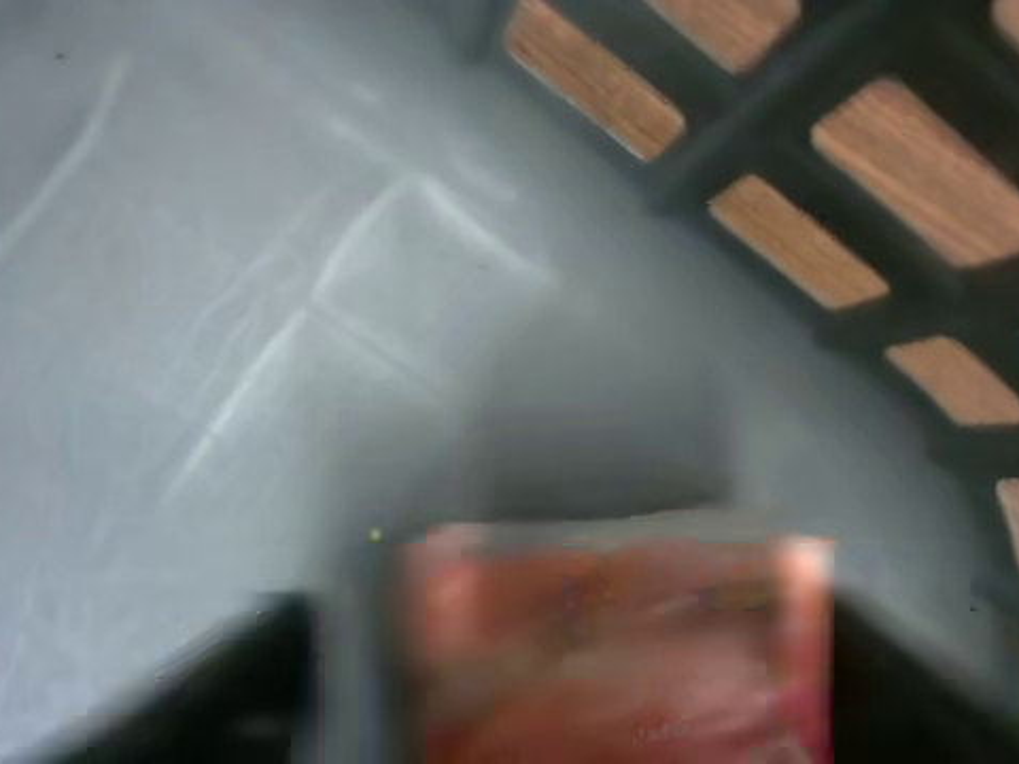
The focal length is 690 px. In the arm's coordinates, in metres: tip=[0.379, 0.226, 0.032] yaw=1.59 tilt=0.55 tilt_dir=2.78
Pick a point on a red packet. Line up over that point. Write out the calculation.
Red packet: at (606, 635)
Going straight down, the gripper lands at: (559, 627)
Offset right in the picture ≈ 0.000 m
Offset up in the picture ≈ 0.006 m
Picture right, in the arm's axes = (cos(yaw), sin(yaw)) = (cos(1.59), sin(1.59)) = (-0.019, 1.000)
Picture up, in the arm's axes = (-sin(yaw), cos(yaw)) = (-1.000, -0.019)
Move = offset right * picture right + offset up * picture up = 0.000 * (-0.019, 1.000) + 0.006 * (-1.000, -0.019) = (-0.006, 0.000) m
New position = tip + move = (0.379, 0.226) + (-0.006, 0.000) = (0.373, 0.226) m
Distance to move = sqrt((-0.006)^2 + 0.000^2) = 0.006 m
Lined up before the move (within 0.02 m)? 0.006 < 0.02, so yes
